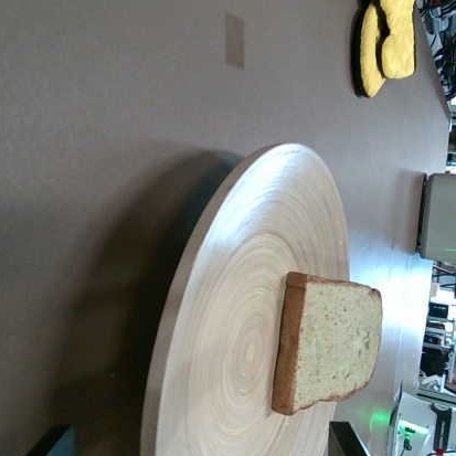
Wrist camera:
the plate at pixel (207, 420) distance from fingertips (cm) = 11
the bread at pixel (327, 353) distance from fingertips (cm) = 24
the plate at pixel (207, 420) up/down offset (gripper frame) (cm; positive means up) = -4
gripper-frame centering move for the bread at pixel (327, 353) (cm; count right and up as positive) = (10, -3)
